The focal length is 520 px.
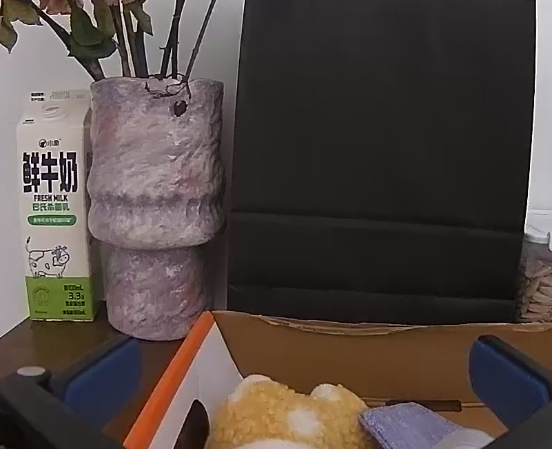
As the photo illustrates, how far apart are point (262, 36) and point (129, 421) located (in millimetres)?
320

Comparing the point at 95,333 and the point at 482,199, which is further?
the point at 95,333

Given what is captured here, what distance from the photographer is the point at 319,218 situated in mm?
432

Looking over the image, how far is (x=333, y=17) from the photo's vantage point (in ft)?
1.329

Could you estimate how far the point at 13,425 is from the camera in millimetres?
81

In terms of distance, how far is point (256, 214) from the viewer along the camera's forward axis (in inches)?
17.20

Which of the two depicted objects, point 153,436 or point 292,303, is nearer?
point 153,436

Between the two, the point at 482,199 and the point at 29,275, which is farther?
the point at 29,275

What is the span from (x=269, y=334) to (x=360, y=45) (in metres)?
0.242

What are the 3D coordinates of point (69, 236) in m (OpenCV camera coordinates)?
(-0.204, 0.012, 0.480)

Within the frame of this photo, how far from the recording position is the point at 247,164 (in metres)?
0.430

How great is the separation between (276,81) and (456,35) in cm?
15.5

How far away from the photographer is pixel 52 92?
48.1 cm

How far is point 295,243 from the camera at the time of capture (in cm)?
43.7

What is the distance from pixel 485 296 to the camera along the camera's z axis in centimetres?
42.0

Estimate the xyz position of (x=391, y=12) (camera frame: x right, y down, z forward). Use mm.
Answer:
(95, -177, 396)

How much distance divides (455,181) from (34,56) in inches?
19.19

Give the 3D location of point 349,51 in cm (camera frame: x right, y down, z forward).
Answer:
(6.0, -14.3, 40.7)

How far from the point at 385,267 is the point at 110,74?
1.007ft

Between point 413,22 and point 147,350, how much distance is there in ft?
1.213

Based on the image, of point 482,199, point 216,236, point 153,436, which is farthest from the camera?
point 216,236

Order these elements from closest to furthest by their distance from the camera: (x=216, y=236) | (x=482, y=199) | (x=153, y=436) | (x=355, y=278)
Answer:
(x=153, y=436), (x=482, y=199), (x=355, y=278), (x=216, y=236)

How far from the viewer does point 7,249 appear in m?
0.597
